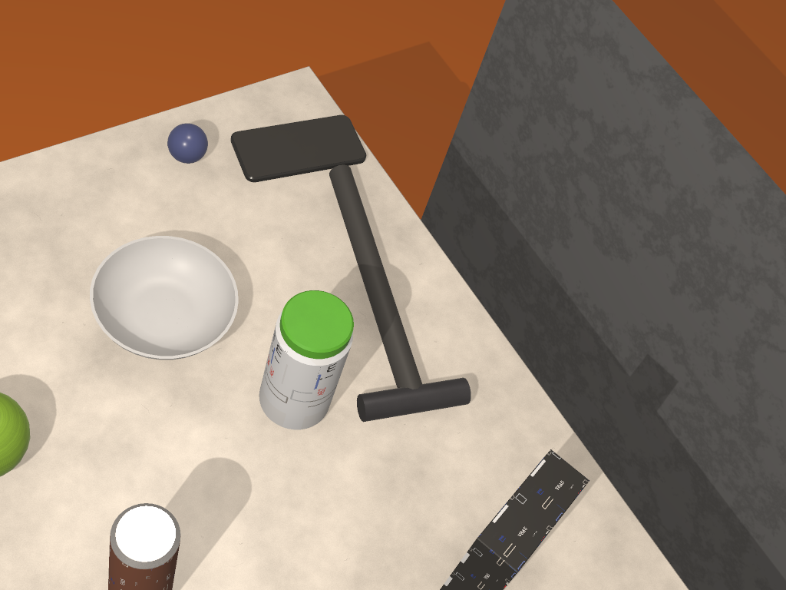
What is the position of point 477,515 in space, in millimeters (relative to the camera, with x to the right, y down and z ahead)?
(80, 209, 1108)

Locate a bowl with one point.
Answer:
(163, 297)

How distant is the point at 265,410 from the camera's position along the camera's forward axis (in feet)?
3.632

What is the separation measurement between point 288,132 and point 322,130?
39 mm

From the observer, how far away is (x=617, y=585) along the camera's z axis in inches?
43.29

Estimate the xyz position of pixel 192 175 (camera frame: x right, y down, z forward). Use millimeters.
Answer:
(-216, -128, 1256)

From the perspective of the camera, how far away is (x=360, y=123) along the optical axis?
7.116 feet

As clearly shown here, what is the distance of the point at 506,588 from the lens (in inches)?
42.28

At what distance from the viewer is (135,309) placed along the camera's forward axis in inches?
45.16

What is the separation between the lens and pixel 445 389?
114.5 centimetres

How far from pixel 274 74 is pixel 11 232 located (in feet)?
3.576

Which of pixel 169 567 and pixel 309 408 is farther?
pixel 309 408

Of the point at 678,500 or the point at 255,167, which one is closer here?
the point at 255,167

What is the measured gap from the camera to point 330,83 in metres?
2.208

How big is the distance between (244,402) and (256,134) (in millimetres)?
332

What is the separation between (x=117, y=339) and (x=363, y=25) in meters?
1.364

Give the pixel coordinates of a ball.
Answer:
(187, 143)

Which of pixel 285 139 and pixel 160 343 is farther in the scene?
pixel 285 139

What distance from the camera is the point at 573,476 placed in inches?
37.27
